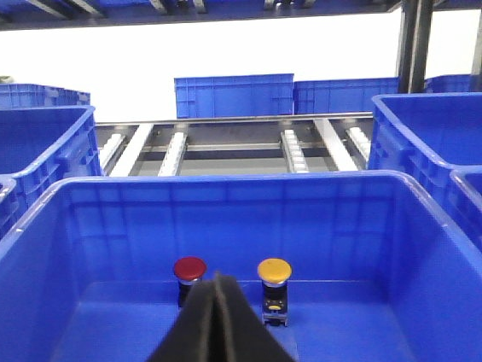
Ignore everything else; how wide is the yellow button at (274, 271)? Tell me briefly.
The yellow button at (274, 271) is roughly 3.7 centimeters across.
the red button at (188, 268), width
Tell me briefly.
Edge to edge, the red button at (188, 268) spans 3.7 centimeters.
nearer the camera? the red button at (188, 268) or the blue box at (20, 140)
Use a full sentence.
Of the red button at (188, 268) and the blue box at (20, 140), the shallower in depth is the red button.
